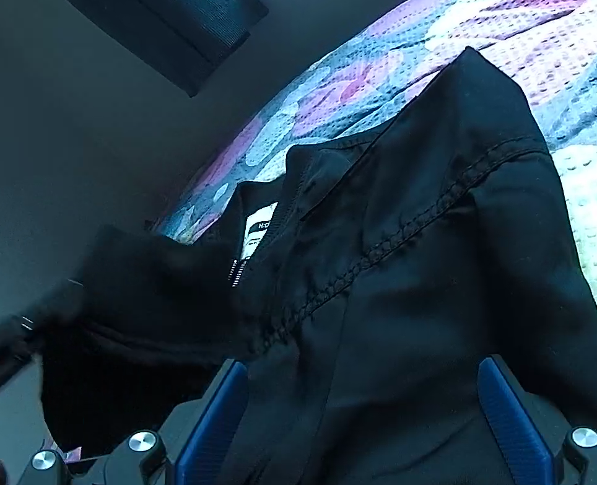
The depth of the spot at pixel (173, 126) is 41 in.
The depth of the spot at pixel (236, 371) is 4 in.
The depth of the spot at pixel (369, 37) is 17 in.
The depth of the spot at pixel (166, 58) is 27 in.
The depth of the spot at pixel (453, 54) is 10 in.
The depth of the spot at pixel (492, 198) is 5 in.
